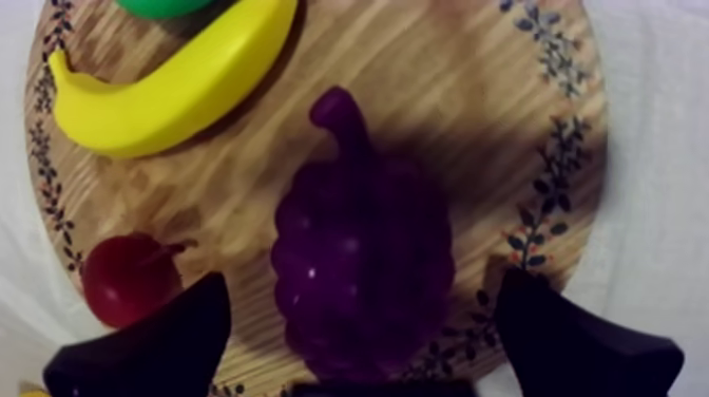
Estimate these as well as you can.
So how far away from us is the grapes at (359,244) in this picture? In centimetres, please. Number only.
13.0
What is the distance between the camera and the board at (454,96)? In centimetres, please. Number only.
16.1
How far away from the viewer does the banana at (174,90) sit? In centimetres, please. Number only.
14.7
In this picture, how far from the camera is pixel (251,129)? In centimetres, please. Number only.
18.4
